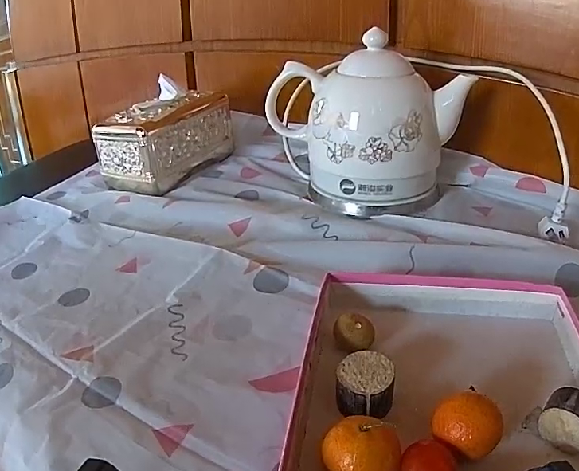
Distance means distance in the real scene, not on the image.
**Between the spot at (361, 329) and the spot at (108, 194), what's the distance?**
approx. 43.7 centimetres

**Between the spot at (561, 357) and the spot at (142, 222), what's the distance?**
approx. 44.3 centimetres

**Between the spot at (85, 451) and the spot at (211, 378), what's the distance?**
approx. 9.9 centimetres

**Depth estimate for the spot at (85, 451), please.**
approx. 26.1 centimetres

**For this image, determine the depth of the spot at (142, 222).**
approx. 54.1 centimetres

